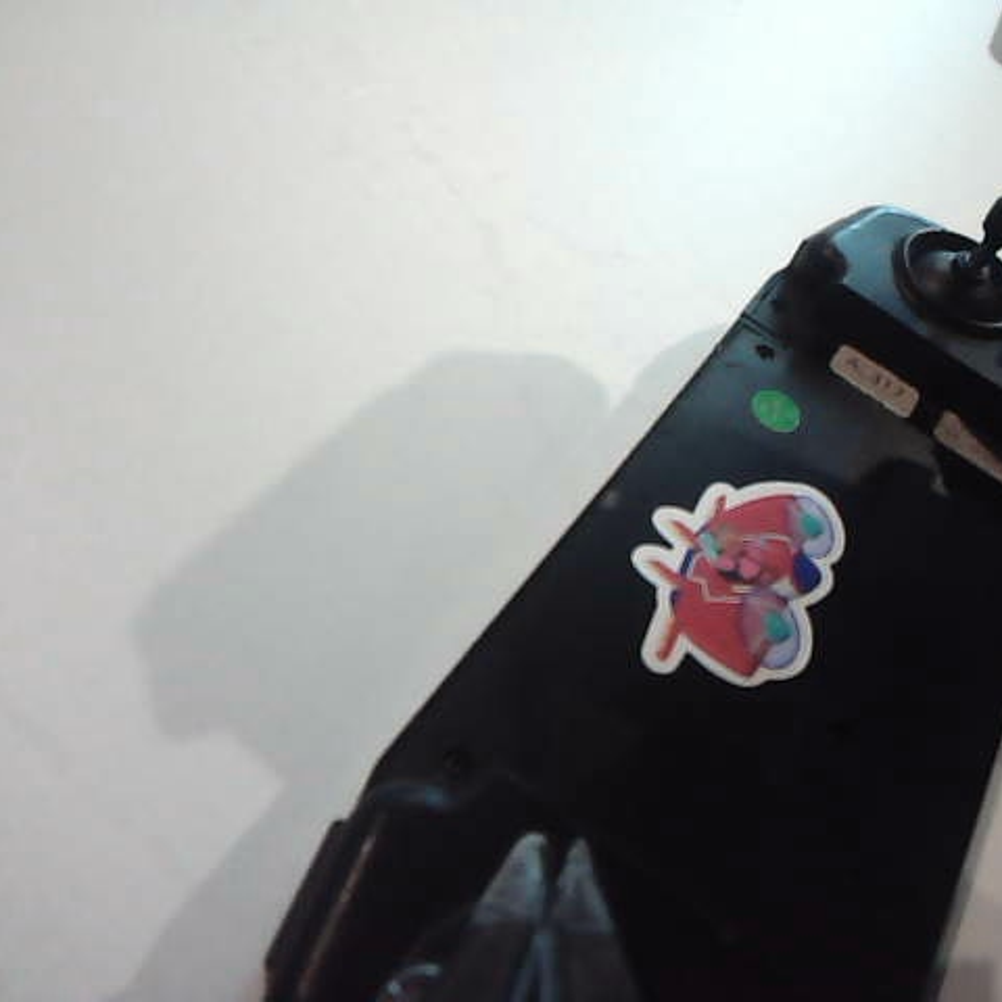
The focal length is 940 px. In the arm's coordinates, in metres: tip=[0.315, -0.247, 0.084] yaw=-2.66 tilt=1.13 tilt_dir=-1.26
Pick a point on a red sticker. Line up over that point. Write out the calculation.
Red sticker: pixel (740, 573)
Going straight down, the gripper lands at: (444, 966)
Error right in the image ~ 0.036 m
Error up in the image ~ 0.059 m
Image right, in the arm's axes = (cos(yaw), sin(yaw)) = (cos(-2.66), sin(-2.66)) = (-0.886, -0.463)
Image up, in the arm's axes = (-sin(yaw), cos(yaw)) = (0.463, -0.886)
Move = error right * image right + error up * image up = 0.036 * (-0.886, -0.463) + 0.059 * (0.463, -0.886) = (-0.005, -0.069) m
New position = tip + move = (0.315, -0.247) + (-0.005, -0.069) = (0.310, -0.316) m
Distance to move = sqrt((-0.005)**2 + (-0.069)**2) = 0.069 m
Lined up to begin with (within 0.02 m)? 0.069 >= 0.02, so no
